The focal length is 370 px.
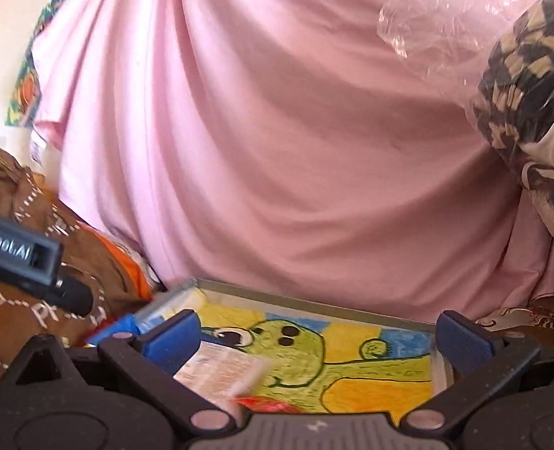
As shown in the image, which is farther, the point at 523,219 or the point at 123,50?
the point at 123,50

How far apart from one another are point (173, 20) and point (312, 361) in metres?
0.614

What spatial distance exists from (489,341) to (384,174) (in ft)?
1.505

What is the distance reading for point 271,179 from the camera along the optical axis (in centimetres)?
53.5

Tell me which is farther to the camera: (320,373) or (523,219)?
(523,219)

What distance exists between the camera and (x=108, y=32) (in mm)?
587

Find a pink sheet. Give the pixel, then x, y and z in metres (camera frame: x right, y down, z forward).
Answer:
[290,104], at (0.019, -0.185, 0.545)

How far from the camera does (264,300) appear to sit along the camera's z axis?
19.62 inches

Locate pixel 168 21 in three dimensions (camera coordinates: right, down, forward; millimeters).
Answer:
(-212, -374, 588)

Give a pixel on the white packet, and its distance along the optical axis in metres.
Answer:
(221, 369), 0.332 metres

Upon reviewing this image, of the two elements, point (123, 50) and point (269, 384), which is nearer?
point (269, 384)

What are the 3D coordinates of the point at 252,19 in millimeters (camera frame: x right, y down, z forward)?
(-48, -339, 541)

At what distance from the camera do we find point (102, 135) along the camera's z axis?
22.86 inches

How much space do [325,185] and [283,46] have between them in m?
0.233

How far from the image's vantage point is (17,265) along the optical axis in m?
0.128

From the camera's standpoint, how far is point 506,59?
11.71 inches

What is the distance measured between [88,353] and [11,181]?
1.809ft

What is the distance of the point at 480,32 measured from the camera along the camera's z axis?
351 millimetres

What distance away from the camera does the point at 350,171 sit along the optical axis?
52.7cm
